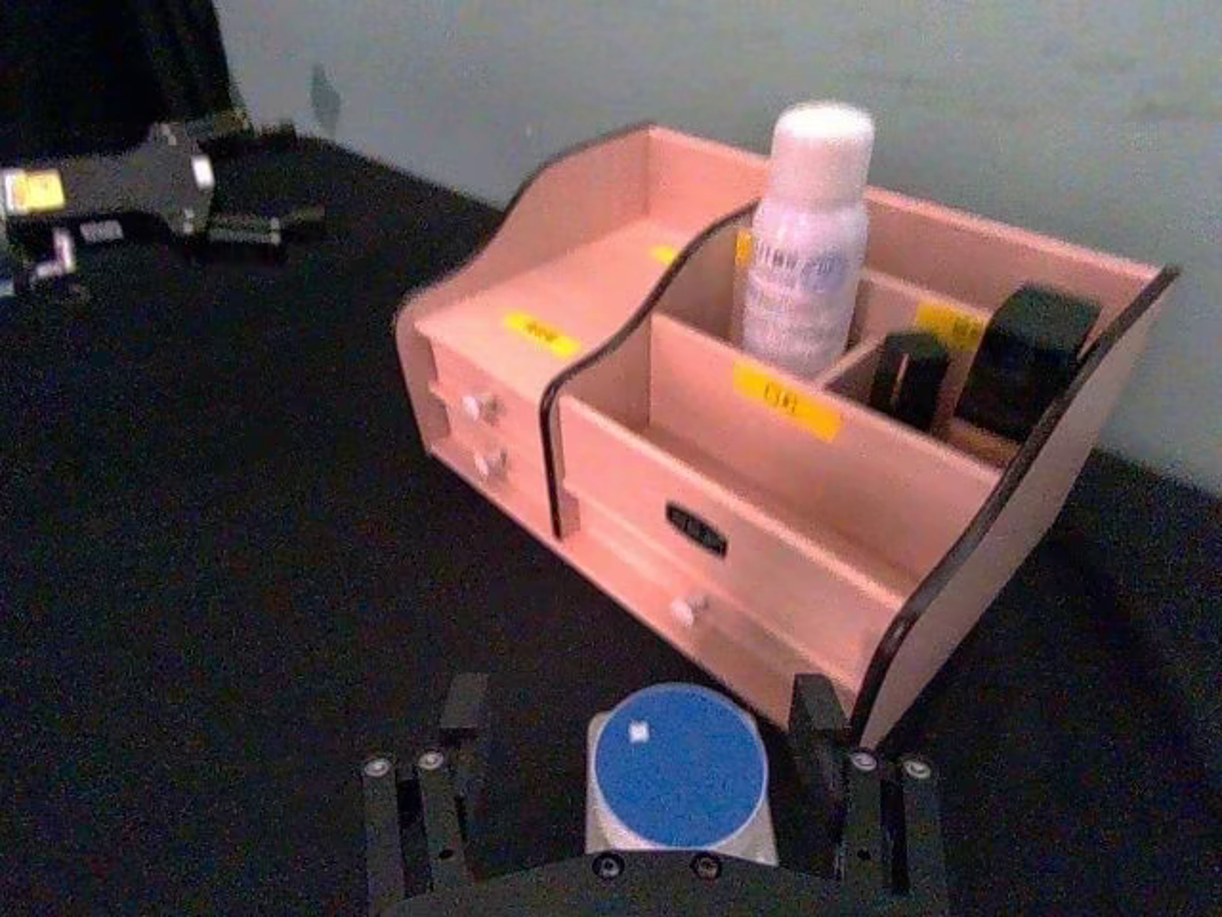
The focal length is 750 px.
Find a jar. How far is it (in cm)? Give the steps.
Location: (680, 768)
Endpoints: (586, 770), (767, 774)
Size in the image = √((767 − 586)² + (774 − 770)²) = 181 px
Actual size ≈ 5.4 cm
Distance = focal length × actual size ÷ size in the image = 750 × 5.4 ÷ 181 = 22.4 cm
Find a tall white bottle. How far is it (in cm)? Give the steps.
Location: (806, 239)
Endpoints: (790, 369), (828, 103)
Size in the image = √((828 − 790)² + (369 − 103)²) = 269 px
Actual size ≈ 10.0 cm
Distance = focal length × actual size ÷ size in the image = 750 × 10.0 ÷ 269 = 27.9 cm
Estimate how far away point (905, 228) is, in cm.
34.5
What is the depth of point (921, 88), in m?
0.40
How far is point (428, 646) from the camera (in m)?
0.33
